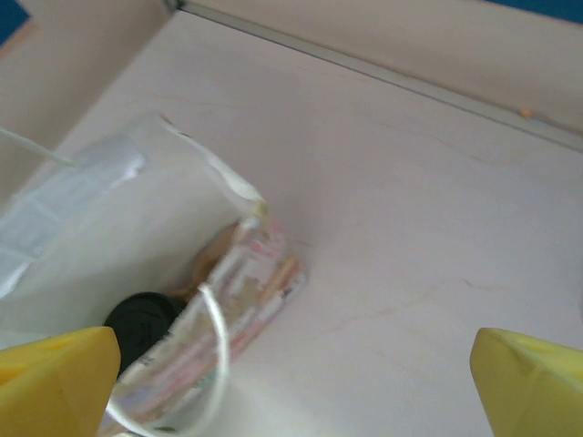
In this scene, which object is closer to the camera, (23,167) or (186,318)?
(186,318)

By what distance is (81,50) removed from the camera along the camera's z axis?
622mm

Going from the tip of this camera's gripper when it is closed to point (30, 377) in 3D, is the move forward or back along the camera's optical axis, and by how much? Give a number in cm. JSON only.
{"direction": "back", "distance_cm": 2.8}

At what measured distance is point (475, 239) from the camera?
44.2cm

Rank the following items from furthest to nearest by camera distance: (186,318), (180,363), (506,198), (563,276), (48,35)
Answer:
(48,35)
(506,198)
(563,276)
(180,363)
(186,318)

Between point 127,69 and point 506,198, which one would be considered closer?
point 506,198

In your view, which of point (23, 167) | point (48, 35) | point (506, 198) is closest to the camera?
point (506, 198)

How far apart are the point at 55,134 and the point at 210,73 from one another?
0.308m

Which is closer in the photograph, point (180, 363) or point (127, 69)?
point (180, 363)

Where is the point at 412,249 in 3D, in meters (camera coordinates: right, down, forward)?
(0.154, 0.039, 0.449)

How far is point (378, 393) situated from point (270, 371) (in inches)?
4.95

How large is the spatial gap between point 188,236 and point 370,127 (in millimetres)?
302

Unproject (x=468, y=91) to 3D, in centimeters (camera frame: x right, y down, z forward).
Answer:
(26.5, -18.8, 52.6)

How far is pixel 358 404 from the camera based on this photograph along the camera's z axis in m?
0.395

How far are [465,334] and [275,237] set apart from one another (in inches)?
11.12

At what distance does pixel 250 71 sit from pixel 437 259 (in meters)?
0.419

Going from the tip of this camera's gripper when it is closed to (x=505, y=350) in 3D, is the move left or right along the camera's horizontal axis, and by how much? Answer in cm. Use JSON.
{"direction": "right", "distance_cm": 4.8}

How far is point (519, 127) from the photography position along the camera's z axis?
1.621 feet

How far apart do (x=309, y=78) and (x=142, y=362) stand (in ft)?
1.644

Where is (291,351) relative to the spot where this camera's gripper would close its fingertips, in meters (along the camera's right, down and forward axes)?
(0.000, 0.126, 0.333)

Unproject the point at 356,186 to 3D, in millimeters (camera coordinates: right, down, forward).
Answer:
(92, -45, 493)

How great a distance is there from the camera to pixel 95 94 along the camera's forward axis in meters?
0.669

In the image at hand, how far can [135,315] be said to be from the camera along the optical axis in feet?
1.125

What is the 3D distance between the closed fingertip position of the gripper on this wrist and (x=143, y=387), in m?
0.176

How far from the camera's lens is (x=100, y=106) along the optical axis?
0.625 m

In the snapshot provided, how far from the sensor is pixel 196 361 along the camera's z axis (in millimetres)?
284

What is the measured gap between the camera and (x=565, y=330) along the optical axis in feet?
1.283
